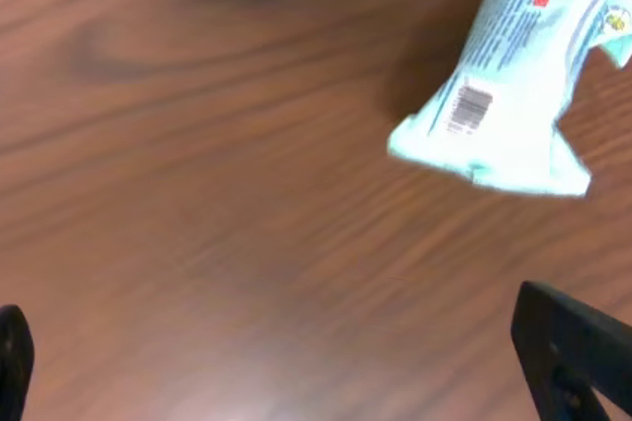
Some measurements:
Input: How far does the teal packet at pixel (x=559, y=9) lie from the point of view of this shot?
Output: 20.2 cm
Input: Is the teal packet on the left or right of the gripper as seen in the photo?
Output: right
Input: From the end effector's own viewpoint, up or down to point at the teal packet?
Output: up
